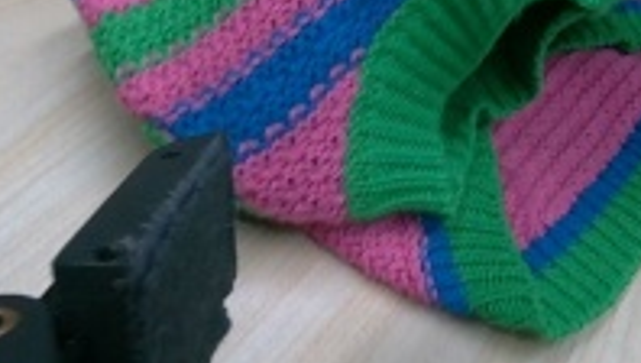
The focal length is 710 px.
Query: I want to know how far point <299, 335> is from the camera. (in mm) Answer in a sentence.
Result: The camera is separated from point <299, 335> by 155 mm.
Query: If I'm looking through this camera, how far away is point <30, 338> (mm)? Answer in a sentence.
Result: Point <30, 338> sits 65 mm from the camera.
Query: Determine whether point <121, 309> or point <89, 176> is closer to the camera. Answer in a sentence.
Result: Between point <121, 309> and point <89, 176>, the lens is nearest to point <121, 309>.
Query: In this picture, how far from the camera is point <338, 264> (mm)? Answer in a sentence.
Result: The distance between the lens and point <338, 264> is 167 mm.
Query: Point <325, 361> is how far from the camera (mm)? Answer in a sentence.
Result: The distance between the lens and point <325, 361> is 152 mm.
Query: how far is point <89, 176> from point <121, 309> in real life
(in mm) Answer in a sentence.
Result: The direct distance between point <121, 309> and point <89, 176> works out to 109 mm.
